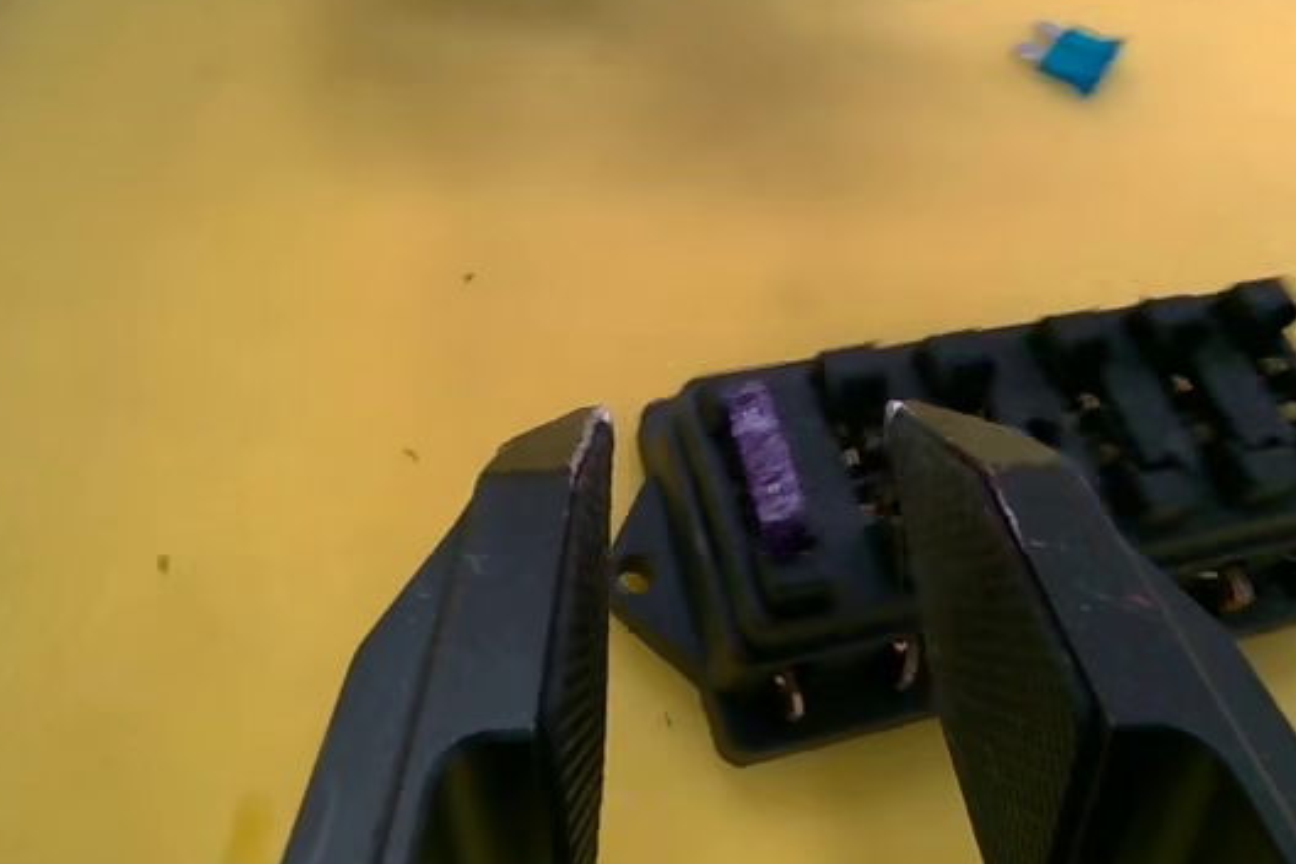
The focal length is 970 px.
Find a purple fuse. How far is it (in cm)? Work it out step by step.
Position in the image: (762, 465)
Edge pixels: (743, 386), (793, 550)
Size in the image = sqrt((793 - 743)^2 + (550 - 386)^2) = 171 px
True size ≈ 2.3 cm
Distance from the camera = focal length * true size / size in the image = 970 * 2.3 / 171 = 13.0 cm
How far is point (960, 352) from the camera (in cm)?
13.6
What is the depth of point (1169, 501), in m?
0.13
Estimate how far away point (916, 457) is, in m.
0.09
